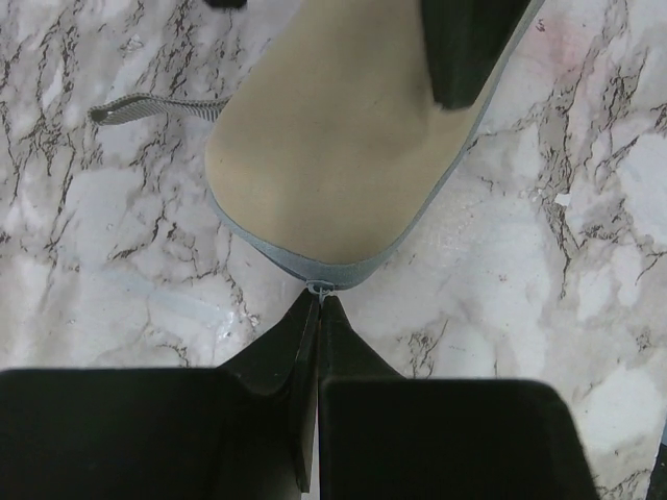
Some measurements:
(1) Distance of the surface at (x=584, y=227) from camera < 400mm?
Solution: Yes
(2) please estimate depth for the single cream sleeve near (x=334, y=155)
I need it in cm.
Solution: Roughly 11.2cm
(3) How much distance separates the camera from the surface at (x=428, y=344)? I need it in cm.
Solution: Roughly 17.3cm
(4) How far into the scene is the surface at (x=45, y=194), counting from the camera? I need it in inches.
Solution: Roughly 6.6in
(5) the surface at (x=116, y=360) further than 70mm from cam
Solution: Yes
